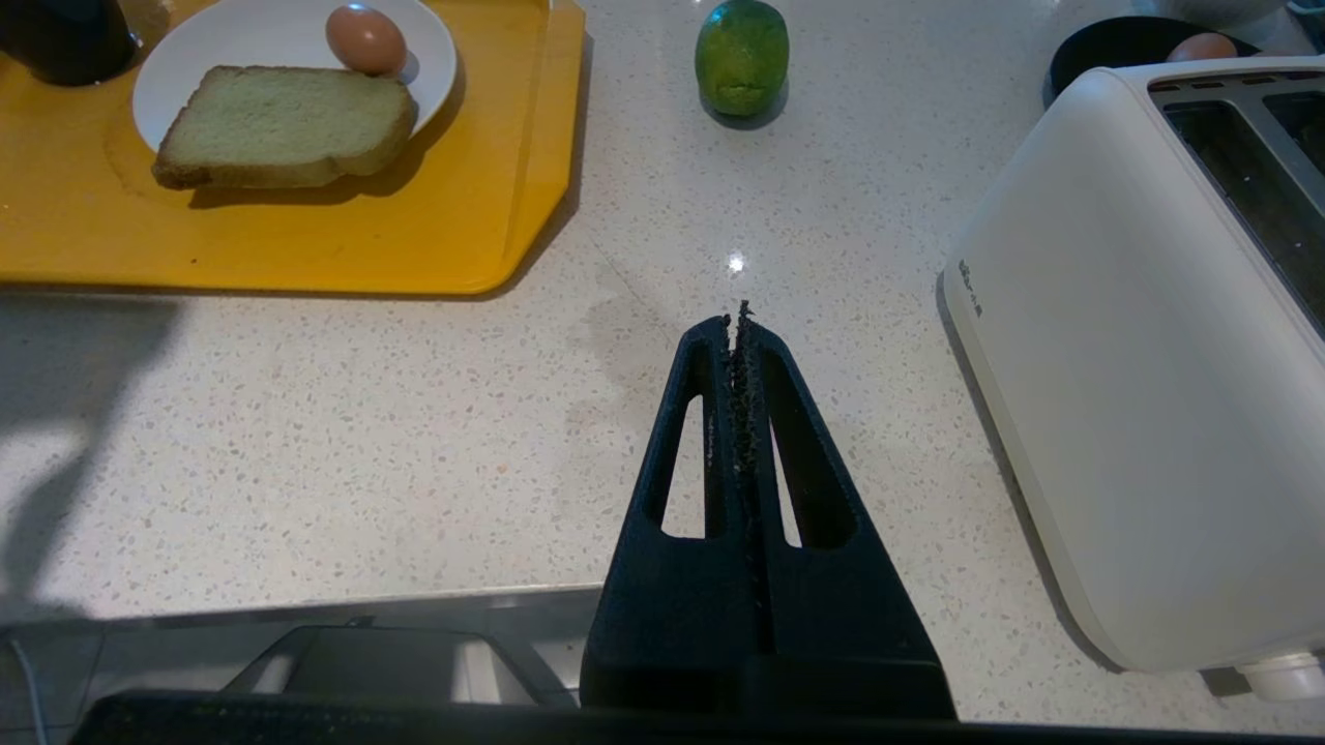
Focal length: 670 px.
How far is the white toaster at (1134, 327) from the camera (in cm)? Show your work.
Physical size ≈ 24.9 cm
Edge pixels: (1134, 66), (1134, 669)
Apparent size = 669 - 66 = 603 px
Distance from the camera = focal length · physical size / apparent size = 670 · 24.9 / 603 = 27.7 cm
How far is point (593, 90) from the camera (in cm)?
48.6
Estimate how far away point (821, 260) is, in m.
0.422
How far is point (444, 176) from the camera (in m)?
0.440
